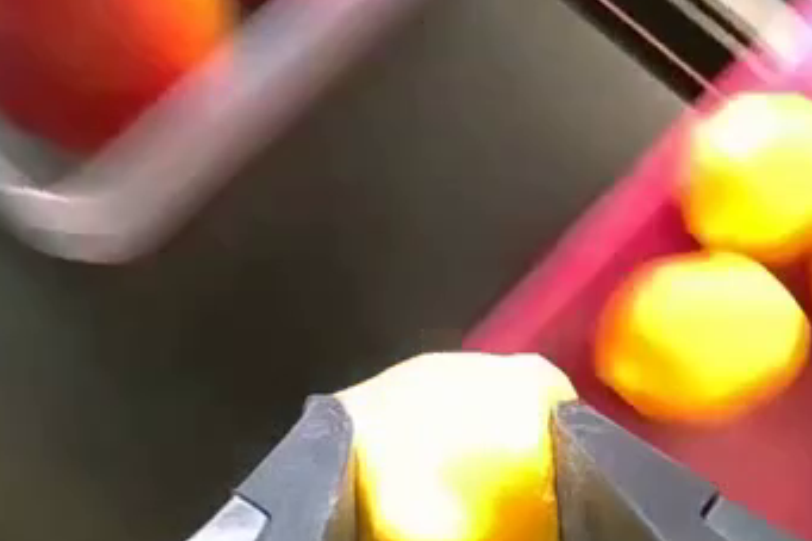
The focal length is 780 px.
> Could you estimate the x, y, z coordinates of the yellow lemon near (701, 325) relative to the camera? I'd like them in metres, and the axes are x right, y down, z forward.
(0.095, 0.007, 0.243)
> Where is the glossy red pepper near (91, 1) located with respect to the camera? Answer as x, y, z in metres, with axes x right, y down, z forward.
(-0.079, -0.077, 0.197)
